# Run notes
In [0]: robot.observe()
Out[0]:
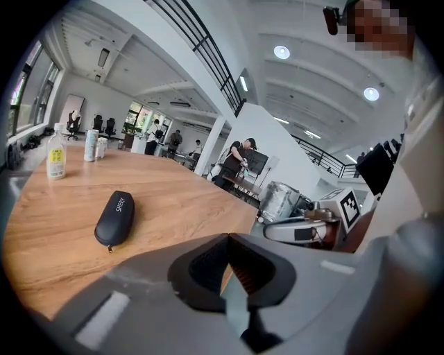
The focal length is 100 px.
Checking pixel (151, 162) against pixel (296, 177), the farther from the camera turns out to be pixel (296, 177).
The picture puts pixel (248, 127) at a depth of twelve feet.
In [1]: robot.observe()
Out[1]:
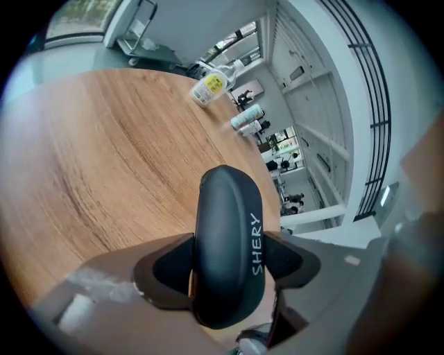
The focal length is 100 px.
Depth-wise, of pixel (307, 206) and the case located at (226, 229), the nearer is the case located at (226, 229).
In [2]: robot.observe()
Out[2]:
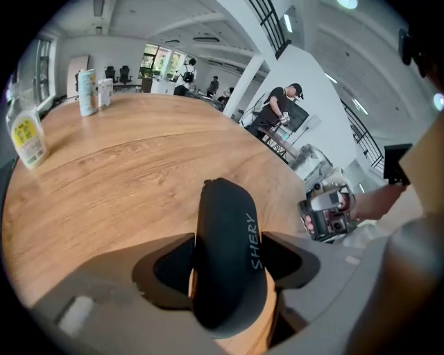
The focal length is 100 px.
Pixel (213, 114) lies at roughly two feet from the camera.
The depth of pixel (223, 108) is nine feet.
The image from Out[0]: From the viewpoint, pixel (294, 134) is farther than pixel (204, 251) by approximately thirteen feet.
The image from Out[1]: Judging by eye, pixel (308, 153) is fourteen feet from the camera.
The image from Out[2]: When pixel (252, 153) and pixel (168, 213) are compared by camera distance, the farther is pixel (252, 153).
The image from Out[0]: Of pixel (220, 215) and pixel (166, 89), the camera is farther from pixel (166, 89).
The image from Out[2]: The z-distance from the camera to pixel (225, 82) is eleven feet.
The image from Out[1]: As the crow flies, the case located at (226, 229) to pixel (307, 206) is sixteen feet.
